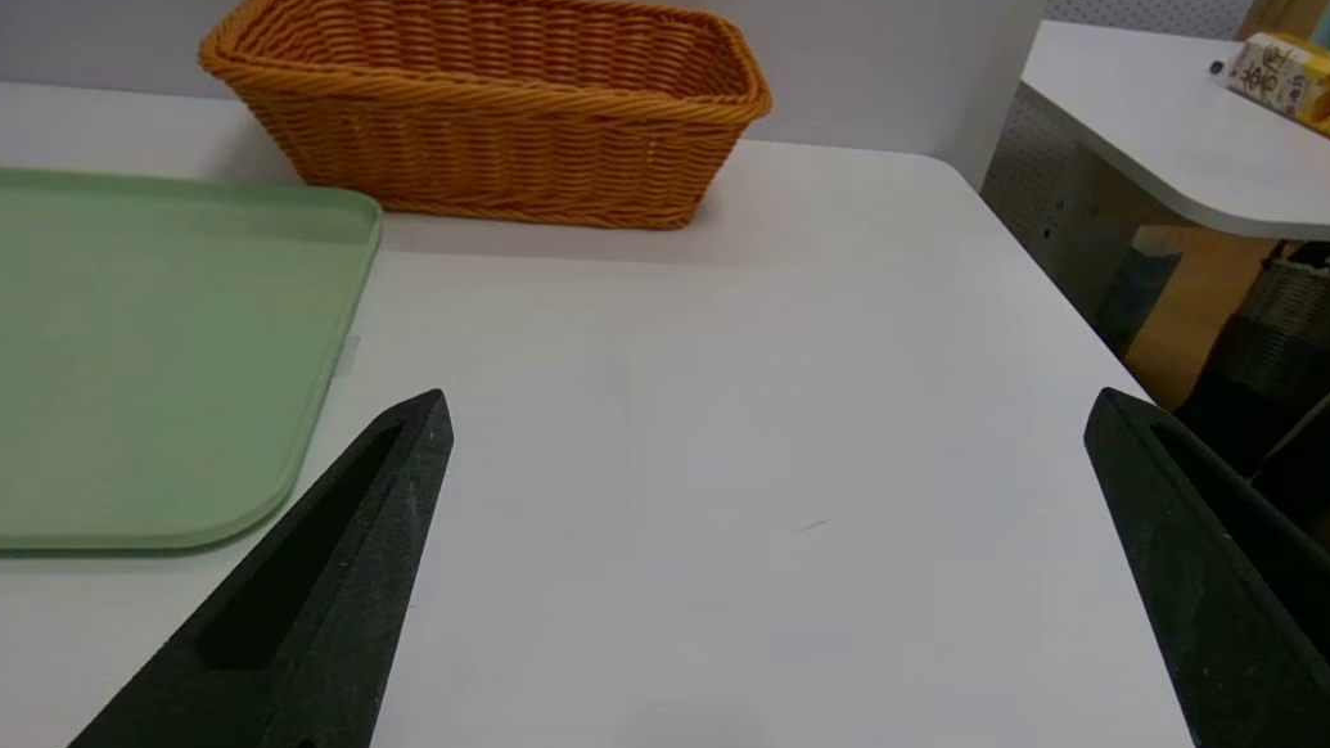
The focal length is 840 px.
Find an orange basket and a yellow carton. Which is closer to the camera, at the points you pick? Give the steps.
Orange basket: at (482, 113), depth ≈ 42.4 cm
Yellow carton: at (1324, 93), depth ≈ 87.7 cm
Compare the depths: 42.4 < 87.7
Closer: orange basket
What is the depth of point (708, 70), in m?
0.553
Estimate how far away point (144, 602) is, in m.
0.264
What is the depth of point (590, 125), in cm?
43.6
